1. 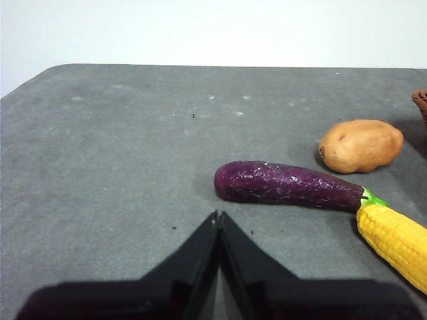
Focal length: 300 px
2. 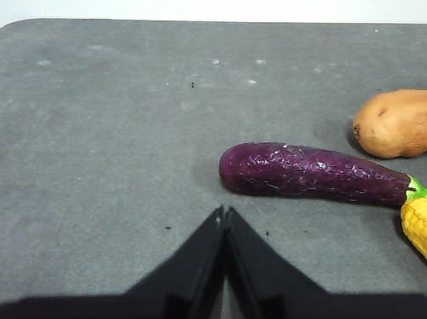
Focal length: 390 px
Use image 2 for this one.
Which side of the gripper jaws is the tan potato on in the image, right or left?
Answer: right
